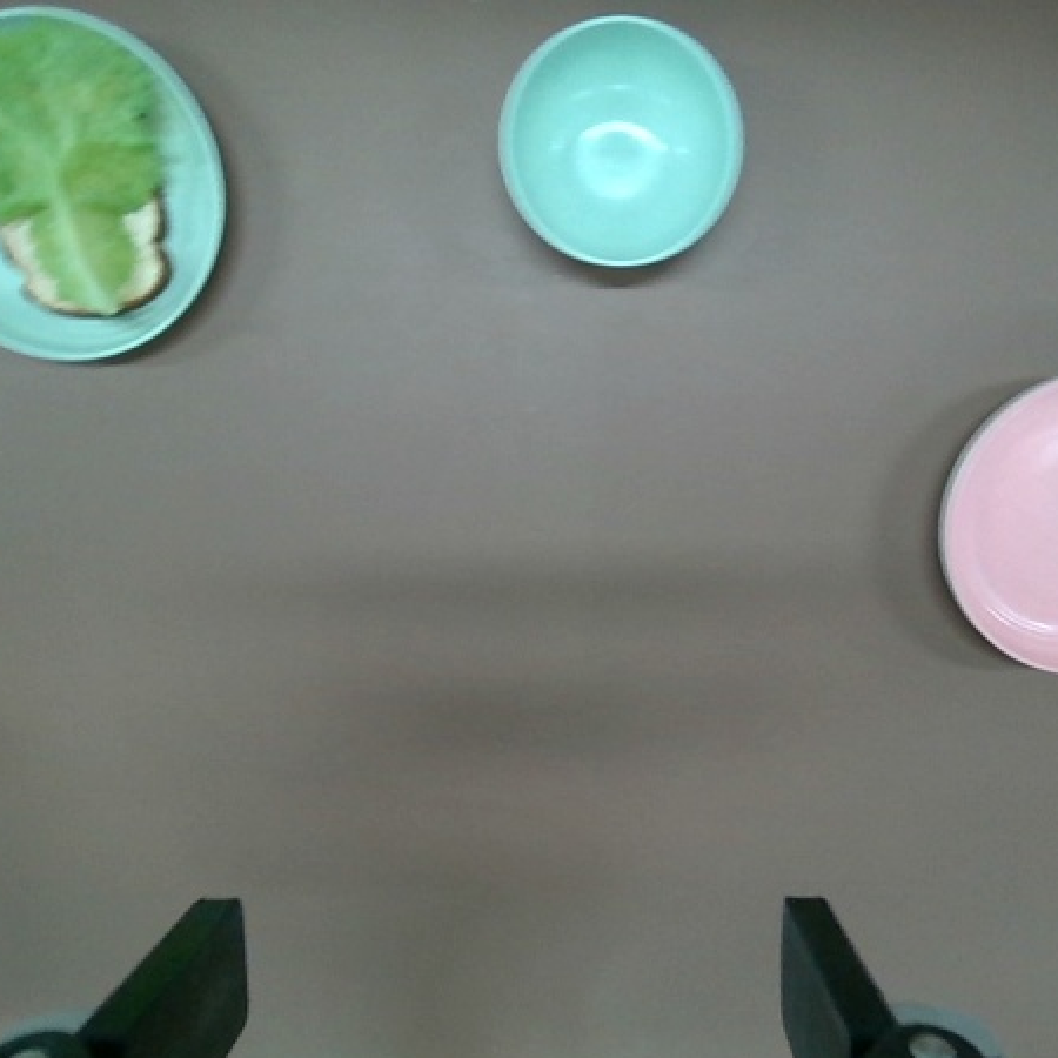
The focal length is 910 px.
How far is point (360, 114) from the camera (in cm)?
56.1
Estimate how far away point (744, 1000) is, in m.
0.685
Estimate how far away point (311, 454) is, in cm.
60.2
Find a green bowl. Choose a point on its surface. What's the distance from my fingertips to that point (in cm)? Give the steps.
Where the fingertips would meet: pixel (516, 918), depth ~ 16.4 cm
Green bowl: pixel (621, 128), depth ~ 54.9 cm
Forward = object depth - fingertip depth = 54.9 - 16.4 = 38.5 cm
Right of the fingertips ~ 3.9 cm
Down from the fingertips ~ -33.3 cm
Distance = sqrt(forward**2 + right**2 + down**2) = sqrt(38.5**2 + 3.9**2 + (-33.3)**2) = 51.1 cm
